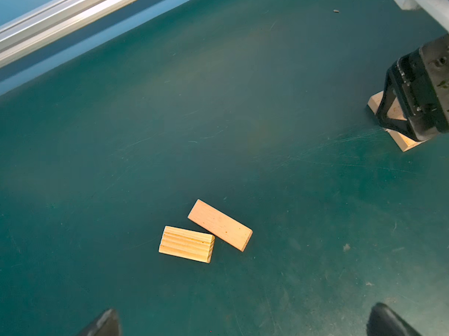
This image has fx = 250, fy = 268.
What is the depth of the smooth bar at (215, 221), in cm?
29.6
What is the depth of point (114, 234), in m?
0.318
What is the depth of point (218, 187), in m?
0.320
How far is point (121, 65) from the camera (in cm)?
41.7
